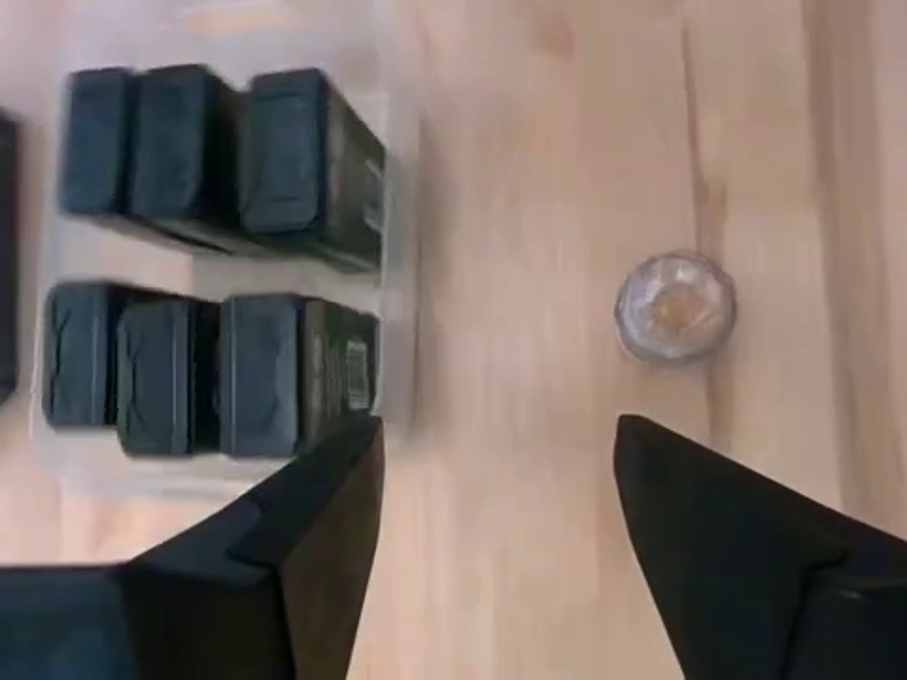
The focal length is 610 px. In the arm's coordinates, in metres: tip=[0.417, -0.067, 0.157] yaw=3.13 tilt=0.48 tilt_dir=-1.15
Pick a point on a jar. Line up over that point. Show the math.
Jar: at (675, 308)
Going straight down, the gripper lands at: (543, 420)
Error right in the image ≈ 0.050 m
Error up in the image ≈ 0.043 m
Image right, in the arm's axes = (cos(yaw), sin(yaw)) = (cos(3.13), sin(3.13)) = (-1.000, 0.012)
Image up, in the arm's axes = (-sin(yaw), cos(yaw)) = (-0.012, -1.000)
Move = error right × image right + error up × image up = 0.050 × (-1.000, 0.012) + 0.043 × (-0.012, -1.000) = (-0.051, -0.042) m
New position = tip + move = (0.417, -0.067) + (-0.051, -0.042) = (0.366, -0.109) m
Distance to move = √((-0.051)² + (-0.042)²) = 0.066 m
Already lined up (within 0.02 m)? 0.066 ≥ 0.02, so no
